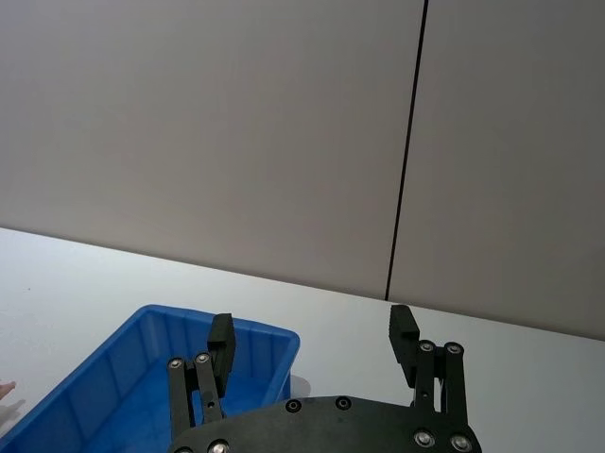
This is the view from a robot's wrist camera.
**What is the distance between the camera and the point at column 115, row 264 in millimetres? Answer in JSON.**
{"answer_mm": 605}

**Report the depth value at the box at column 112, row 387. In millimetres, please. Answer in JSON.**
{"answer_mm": 355}

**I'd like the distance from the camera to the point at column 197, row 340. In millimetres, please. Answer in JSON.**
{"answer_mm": 394}

